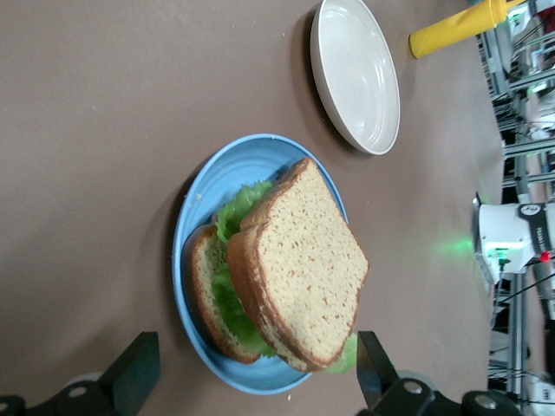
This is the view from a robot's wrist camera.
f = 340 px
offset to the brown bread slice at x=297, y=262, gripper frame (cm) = right: 2.2, then up: 2.4, then forward: 5.8
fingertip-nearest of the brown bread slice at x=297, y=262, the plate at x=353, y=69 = brown bread slice
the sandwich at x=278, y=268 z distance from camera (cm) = 20.3
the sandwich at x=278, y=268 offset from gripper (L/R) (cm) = right: 0.9
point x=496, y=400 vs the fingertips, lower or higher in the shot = lower
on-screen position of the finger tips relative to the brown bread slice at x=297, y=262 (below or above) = below
